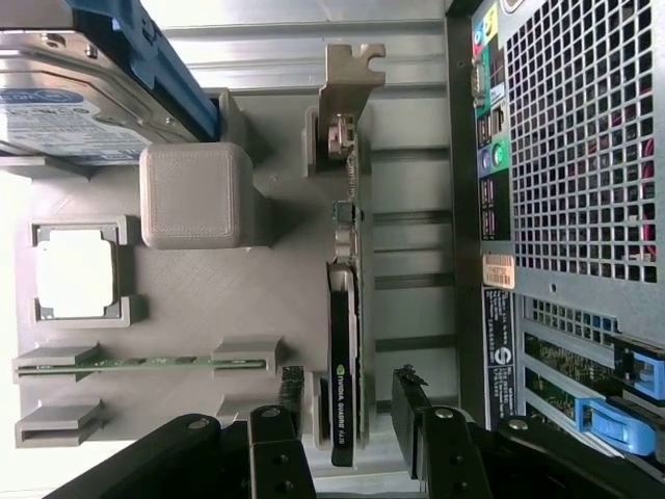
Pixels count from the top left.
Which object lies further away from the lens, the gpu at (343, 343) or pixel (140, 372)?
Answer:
Pixel (140, 372).
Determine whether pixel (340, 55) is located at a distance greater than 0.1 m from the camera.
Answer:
Yep.
